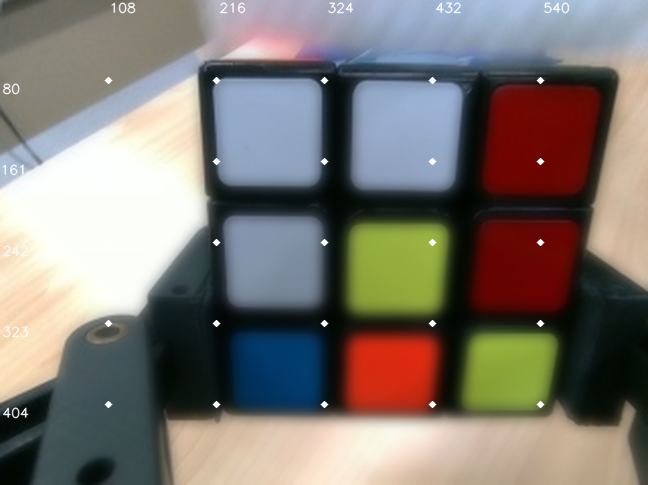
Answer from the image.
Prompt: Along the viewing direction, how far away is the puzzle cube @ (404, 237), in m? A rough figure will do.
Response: 0.07 m.

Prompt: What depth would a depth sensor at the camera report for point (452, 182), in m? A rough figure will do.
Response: Point (452, 182) sits about 0.07 m away.

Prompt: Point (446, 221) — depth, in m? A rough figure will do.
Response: The depth is 0.07 m.

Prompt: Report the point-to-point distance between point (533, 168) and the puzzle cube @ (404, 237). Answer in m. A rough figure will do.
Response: About 0.02 m.

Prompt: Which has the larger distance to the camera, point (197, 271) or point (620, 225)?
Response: I'd go with point (620, 225).

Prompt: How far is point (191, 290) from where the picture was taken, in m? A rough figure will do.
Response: Roughly 0.08 m.

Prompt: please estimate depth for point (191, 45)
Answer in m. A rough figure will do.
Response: Estimated at 1.62 m.

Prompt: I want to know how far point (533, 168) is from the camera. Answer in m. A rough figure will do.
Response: Depth: 0.07 m.

